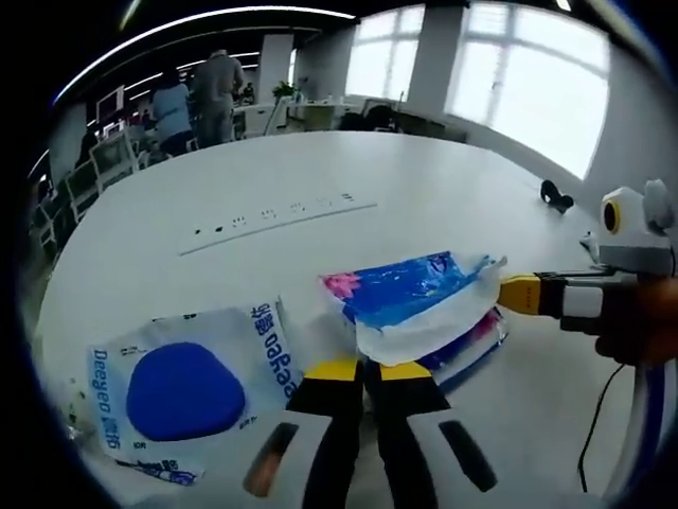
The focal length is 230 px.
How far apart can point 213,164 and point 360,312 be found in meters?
0.551

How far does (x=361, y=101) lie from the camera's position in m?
3.065

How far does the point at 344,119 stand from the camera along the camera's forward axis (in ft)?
7.181

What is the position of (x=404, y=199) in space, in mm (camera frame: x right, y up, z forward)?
(76, 107, 374)

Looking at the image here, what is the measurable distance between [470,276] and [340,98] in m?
3.598

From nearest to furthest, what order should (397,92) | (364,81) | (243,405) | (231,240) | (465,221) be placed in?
(243,405)
(231,240)
(465,221)
(397,92)
(364,81)

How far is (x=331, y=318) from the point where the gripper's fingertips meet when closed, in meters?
0.065

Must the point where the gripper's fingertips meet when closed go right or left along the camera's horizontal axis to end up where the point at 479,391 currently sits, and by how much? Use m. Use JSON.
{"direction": "right", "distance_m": 0.101}

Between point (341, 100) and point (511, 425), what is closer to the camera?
point (511, 425)

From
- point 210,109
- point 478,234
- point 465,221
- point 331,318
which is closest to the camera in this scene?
point 331,318

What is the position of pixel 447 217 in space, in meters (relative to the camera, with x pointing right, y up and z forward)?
(0.146, 0.073, 0.351)

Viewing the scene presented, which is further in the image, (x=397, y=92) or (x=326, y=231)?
(x=397, y=92)

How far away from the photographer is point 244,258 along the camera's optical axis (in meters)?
0.222

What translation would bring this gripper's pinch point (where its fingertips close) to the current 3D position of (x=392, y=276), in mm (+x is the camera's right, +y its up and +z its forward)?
(26, 40, 37)

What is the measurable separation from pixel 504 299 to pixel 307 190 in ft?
1.065

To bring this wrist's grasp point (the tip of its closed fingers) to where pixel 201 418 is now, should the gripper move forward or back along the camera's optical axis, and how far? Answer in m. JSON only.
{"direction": "back", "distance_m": 0.033}

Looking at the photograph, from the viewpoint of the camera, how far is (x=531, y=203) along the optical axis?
558 mm

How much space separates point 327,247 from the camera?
0.253 m

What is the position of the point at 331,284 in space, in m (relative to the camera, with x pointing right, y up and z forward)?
(-0.020, -0.015, 0.152)

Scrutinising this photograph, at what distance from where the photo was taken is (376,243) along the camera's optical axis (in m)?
0.271

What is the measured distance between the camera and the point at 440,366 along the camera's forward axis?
0.399ft

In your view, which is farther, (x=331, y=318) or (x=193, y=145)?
(x=193, y=145)

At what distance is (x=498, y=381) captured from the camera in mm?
151

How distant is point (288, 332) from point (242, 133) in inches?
114.51

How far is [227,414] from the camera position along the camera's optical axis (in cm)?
10.0

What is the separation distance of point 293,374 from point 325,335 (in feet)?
0.176
